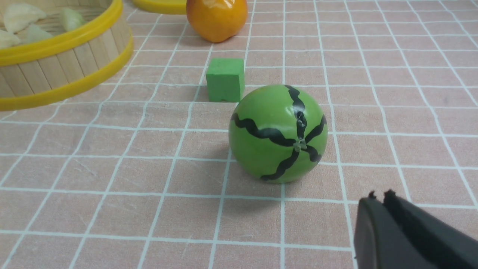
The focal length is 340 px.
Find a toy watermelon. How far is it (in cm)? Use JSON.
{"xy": [278, 123], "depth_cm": 23.1}
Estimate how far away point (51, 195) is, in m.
0.293
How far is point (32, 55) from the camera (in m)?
0.355
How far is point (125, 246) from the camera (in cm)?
25.2
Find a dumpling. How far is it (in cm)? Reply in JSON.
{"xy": [10, 40], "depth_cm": 44.8}
